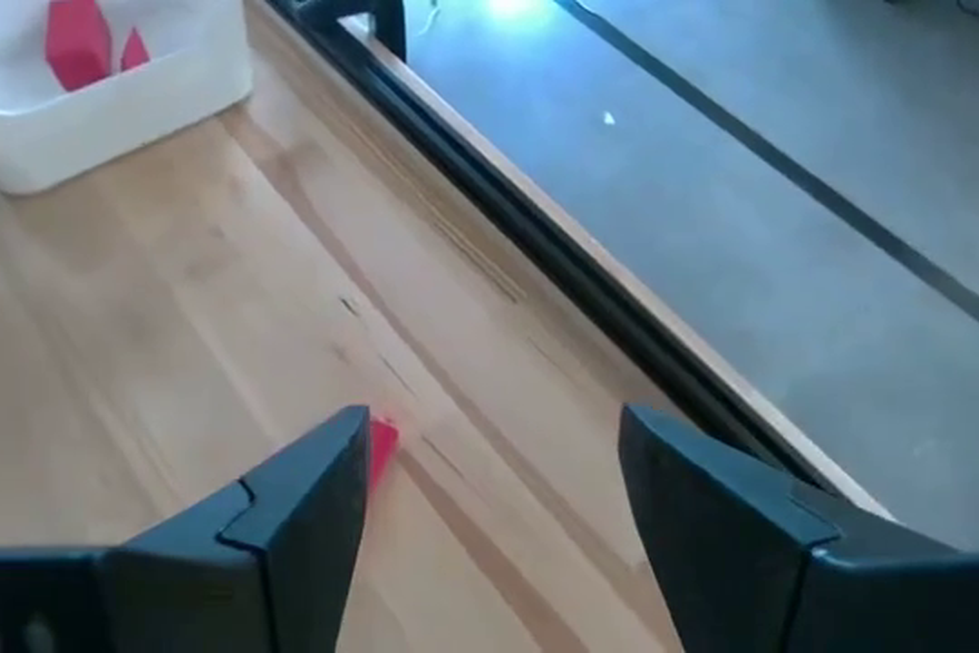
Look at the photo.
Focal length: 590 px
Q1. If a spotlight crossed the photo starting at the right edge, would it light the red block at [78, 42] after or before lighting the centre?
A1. after

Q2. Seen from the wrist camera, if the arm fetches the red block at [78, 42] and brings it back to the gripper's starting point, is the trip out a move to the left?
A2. yes

